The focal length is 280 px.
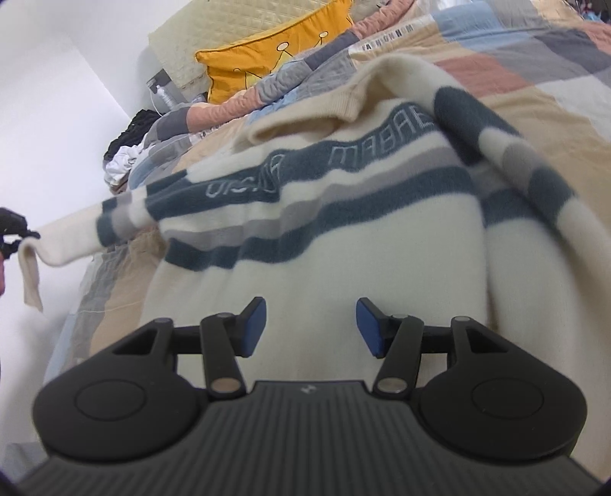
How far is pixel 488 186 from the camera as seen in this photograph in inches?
7.21

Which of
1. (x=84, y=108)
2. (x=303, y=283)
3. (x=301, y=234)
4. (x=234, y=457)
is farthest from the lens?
(x=84, y=108)

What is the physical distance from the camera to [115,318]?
38.3cm

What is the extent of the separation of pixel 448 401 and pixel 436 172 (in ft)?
0.597

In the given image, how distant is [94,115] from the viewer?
115.2cm

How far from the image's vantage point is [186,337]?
8.5 centimetres

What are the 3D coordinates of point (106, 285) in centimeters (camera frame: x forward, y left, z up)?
(48.5, 43.2, -10.3)

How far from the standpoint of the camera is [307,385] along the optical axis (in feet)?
0.186

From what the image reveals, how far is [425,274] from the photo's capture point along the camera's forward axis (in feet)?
0.527

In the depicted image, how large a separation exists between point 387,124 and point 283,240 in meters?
0.188

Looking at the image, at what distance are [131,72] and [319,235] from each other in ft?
5.504

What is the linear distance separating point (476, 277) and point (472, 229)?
33mm

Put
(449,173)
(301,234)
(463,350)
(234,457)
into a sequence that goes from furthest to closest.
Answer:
(301,234), (449,173), (463,350), (234,457)

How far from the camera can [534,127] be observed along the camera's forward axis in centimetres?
22.9

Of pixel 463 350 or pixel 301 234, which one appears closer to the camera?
pixel 463 350

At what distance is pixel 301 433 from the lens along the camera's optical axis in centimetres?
4.3

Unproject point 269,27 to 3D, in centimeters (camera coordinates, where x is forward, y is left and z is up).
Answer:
(92.7, 16.4, 87.1)

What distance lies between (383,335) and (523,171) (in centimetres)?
16.0

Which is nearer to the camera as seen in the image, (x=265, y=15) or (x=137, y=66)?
(x=265, y=15)

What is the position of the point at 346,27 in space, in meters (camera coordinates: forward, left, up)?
(0.774, -0.127, 0.724)

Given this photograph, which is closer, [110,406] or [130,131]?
[110,406]

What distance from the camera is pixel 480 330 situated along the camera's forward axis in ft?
0.251

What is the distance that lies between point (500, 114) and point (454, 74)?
0.547ft
